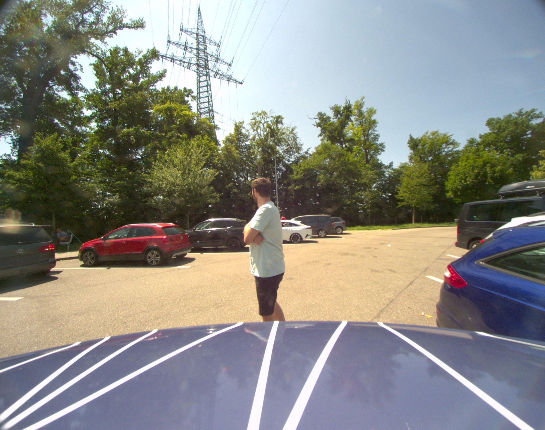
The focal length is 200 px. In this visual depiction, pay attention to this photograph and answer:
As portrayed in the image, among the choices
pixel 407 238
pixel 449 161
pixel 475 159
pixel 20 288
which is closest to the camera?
pixel 20 288

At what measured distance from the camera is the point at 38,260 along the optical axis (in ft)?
18.5

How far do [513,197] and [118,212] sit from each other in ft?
86.0

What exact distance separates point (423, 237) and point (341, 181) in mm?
14286

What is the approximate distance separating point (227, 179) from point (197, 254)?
17773mm

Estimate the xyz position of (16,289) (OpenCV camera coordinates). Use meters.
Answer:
(-6.68, 1.97, 5.41)

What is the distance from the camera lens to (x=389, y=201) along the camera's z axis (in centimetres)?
3467

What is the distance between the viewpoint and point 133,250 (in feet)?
22.8

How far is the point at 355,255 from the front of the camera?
27.2 feet

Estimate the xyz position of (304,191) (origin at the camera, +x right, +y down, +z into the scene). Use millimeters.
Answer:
(4333, -3059, 26453)

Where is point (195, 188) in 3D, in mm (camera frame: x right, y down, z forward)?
(-6058, -2117, 16257)

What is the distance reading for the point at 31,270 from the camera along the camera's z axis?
5.49 metres

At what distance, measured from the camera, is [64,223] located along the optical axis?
59.0 feet

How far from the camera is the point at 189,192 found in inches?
640

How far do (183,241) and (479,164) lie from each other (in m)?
32.8

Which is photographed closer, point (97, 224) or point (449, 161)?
point (97, 224)

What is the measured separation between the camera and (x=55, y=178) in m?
12.6

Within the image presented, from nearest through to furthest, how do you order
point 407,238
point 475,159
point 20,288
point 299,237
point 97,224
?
point 20,288
point 299,237
point 407,238
point 97,224
point 475,159

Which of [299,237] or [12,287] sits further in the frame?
[299,237]

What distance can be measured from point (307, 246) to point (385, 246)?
409cm

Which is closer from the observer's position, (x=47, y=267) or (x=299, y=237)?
(x=47, y=267)

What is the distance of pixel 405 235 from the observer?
15.7 metres

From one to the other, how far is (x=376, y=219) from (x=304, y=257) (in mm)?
31040
